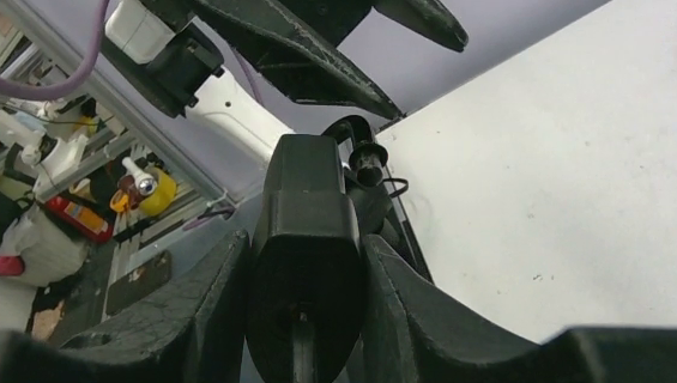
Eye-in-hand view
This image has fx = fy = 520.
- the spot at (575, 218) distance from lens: 60.4 cm
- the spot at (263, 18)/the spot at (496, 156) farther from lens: The spot at (496, 156)
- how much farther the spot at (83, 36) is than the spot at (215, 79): 11.2 cm
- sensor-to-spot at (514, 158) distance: 69.9 cm
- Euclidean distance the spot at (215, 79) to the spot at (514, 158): 40.0 cm
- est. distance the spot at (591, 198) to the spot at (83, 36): 68.5 cm
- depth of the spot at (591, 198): 61.0 cm
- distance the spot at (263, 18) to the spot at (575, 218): 51.9 cm
